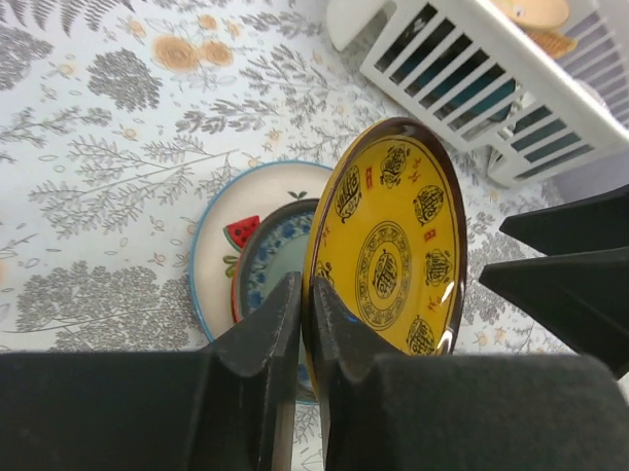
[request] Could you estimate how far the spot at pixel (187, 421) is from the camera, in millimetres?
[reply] Approx. 34 mm.
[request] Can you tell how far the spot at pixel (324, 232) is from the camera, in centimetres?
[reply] Approx. 16.0 cm.
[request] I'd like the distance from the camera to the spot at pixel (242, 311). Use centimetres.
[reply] Approx. 27.0 cm.
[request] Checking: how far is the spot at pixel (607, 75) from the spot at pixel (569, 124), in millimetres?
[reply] Approx. 224 mm.
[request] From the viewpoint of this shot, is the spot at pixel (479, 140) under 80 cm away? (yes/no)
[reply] Yes.
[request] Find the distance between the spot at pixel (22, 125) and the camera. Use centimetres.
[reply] Approx. 29.6 cm.
